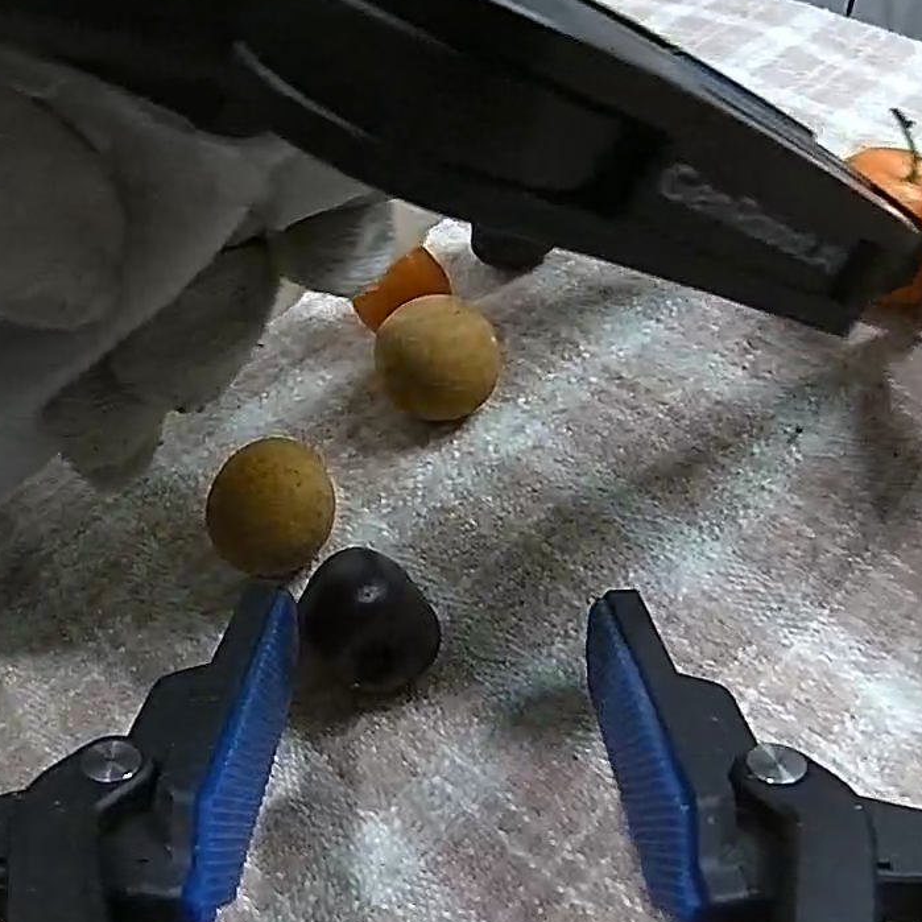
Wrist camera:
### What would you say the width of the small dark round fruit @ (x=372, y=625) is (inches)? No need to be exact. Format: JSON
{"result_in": 1}

